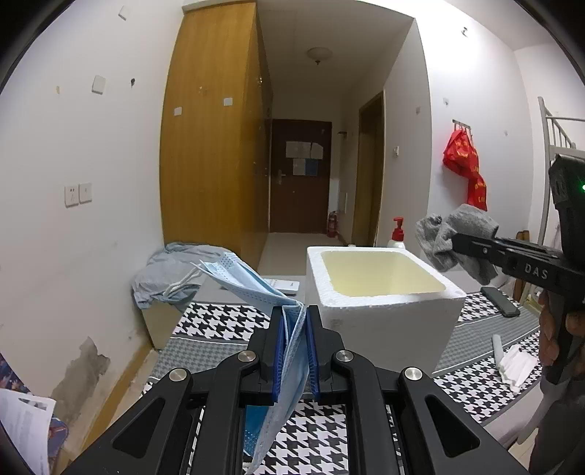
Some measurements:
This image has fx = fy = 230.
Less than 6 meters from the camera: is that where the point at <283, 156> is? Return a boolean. true
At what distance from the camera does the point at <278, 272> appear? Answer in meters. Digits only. 2.45
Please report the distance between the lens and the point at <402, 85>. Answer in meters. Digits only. 1.37
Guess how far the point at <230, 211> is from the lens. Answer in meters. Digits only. 1.41
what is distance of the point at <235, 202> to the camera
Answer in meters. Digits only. 1.39
